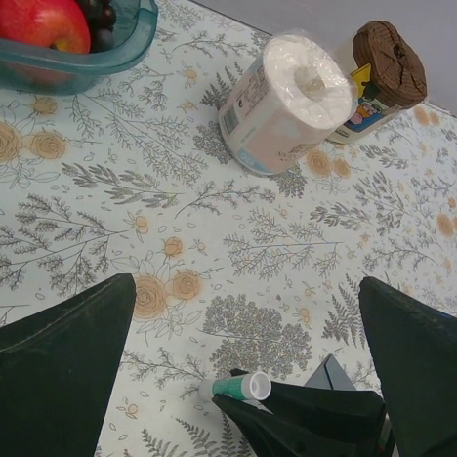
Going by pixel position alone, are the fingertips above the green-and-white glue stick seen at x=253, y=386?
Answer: yes
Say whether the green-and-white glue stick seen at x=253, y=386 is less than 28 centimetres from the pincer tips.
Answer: yes
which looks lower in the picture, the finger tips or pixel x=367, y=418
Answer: pixel x=367, y=418
